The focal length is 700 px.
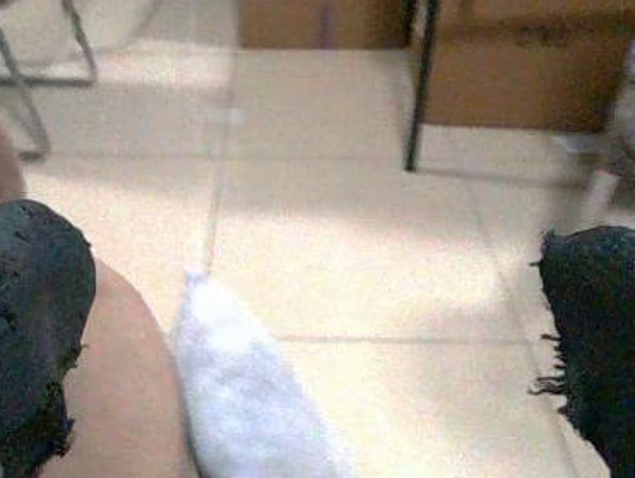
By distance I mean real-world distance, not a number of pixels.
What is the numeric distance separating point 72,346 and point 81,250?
0.046 feet

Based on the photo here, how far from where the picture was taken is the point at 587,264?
91mm

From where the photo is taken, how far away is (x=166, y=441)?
627 mm

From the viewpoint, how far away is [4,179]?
0.739 metres

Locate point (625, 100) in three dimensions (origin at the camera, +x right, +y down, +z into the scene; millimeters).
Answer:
(438, -199, 1017)

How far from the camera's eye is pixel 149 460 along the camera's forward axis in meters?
0.601

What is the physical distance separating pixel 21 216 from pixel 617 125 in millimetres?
1043

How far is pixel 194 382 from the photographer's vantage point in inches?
26.73

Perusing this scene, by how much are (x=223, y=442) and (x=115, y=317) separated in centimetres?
17.4

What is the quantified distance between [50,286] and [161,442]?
1.885ft

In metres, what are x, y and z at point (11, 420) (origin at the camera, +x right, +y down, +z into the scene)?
(-0.031, 0.019, 0.071)

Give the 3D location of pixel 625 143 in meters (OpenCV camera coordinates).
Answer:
(0.427, -0.135, 0.996)

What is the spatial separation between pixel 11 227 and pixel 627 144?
3.389 feet

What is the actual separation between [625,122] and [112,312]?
739mm

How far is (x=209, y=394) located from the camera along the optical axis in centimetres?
66.6

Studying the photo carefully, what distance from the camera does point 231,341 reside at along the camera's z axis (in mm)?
700

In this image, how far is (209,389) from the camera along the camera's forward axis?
2.196 ft

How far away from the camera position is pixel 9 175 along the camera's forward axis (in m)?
0.747
